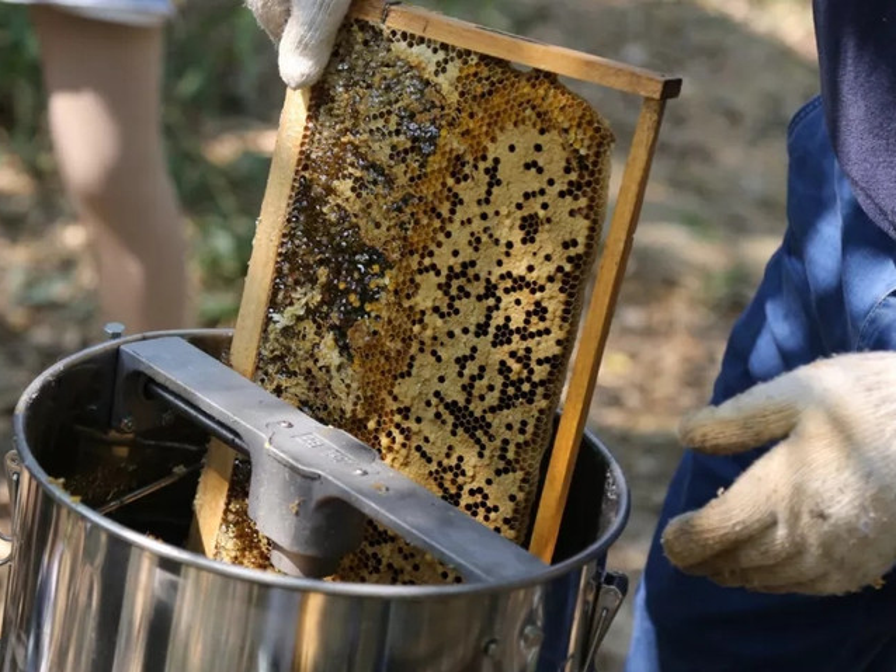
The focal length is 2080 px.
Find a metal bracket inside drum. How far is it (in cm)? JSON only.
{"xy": [312, 472], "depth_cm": 136.4}
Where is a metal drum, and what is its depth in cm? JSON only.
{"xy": [261, 629], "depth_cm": 128.3}
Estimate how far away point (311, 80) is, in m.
1.488
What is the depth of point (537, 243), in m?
1.441
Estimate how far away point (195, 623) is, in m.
1.295
